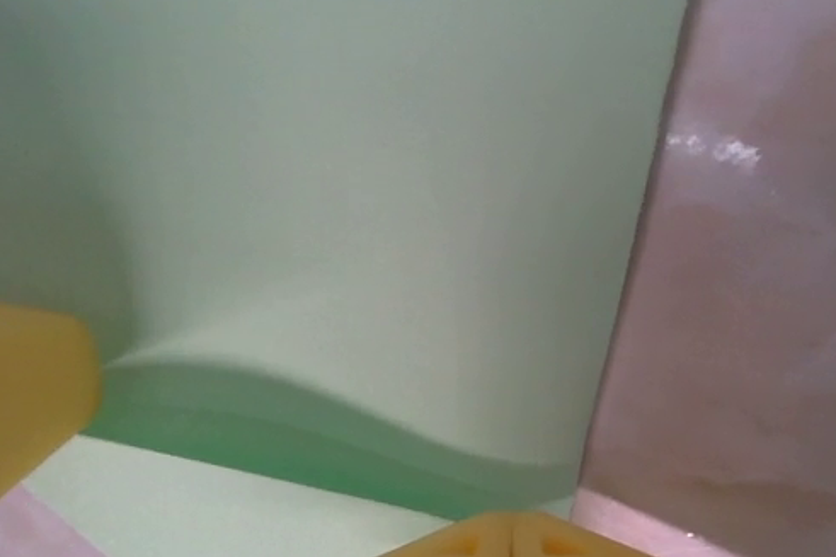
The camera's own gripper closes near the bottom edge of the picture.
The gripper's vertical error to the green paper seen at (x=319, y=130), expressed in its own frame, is 4.9 centimetres up.
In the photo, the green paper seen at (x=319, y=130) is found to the left of the gripper.
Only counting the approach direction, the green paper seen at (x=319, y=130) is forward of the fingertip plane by 4.2 centimetres.
